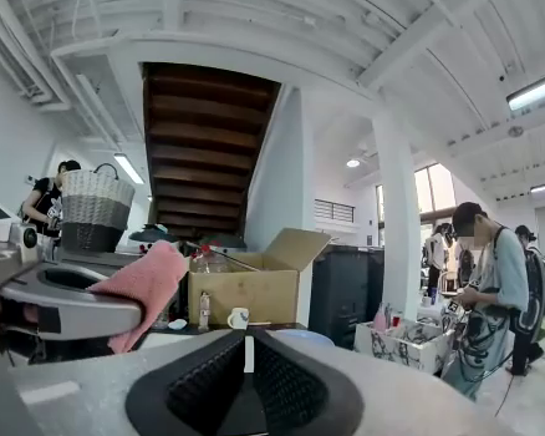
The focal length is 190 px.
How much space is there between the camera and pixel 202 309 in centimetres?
71.8

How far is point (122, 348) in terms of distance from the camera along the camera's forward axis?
97mm

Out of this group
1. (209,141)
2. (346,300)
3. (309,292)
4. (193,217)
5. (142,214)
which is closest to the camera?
(309,292)

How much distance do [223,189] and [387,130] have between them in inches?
78.67

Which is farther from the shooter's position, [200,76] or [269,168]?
[269,168]

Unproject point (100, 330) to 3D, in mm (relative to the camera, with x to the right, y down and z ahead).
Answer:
(-115, 73, 81)

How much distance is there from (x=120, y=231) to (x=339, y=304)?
1554mm

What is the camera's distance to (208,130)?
1875 mm

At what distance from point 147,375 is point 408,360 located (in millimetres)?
1132

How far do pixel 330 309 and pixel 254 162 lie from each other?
171.4cm

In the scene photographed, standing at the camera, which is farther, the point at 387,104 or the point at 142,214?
the point at 142,214

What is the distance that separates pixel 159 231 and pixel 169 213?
101.8cm

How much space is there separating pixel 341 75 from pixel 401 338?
211.5 cm

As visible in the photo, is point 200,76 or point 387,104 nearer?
point 200,76

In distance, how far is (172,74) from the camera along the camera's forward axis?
1349 mm

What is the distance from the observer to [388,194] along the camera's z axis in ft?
5.105

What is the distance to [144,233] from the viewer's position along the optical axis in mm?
1565

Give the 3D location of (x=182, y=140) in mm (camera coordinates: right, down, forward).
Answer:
(-961, -873, 1867)

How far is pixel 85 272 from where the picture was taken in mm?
116

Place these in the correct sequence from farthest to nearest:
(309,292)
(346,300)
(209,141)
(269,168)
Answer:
(269,168) > (209,141) > (346,300) > (309,292)

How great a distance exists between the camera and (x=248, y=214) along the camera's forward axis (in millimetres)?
2876

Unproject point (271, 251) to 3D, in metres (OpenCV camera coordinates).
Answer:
(-0.003, 0.239, 1.350)

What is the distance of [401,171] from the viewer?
1463mm
